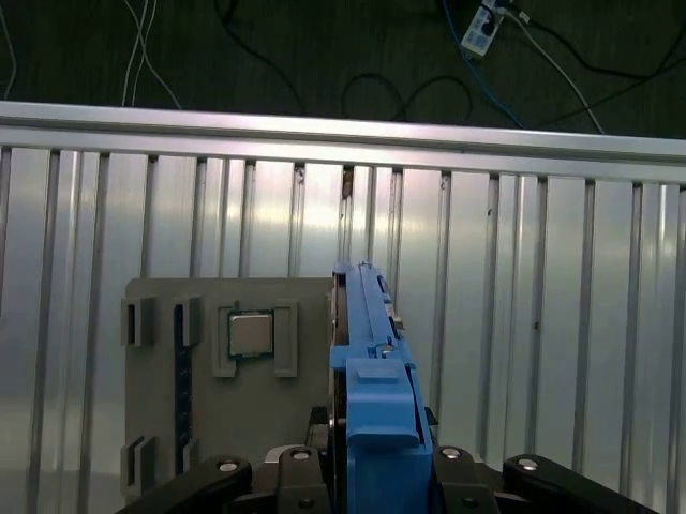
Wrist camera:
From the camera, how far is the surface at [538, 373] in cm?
34.7
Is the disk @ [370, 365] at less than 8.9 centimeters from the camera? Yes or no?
no
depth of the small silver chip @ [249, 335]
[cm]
32.5
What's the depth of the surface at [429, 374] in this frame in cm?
34.5
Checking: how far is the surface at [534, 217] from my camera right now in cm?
34.9
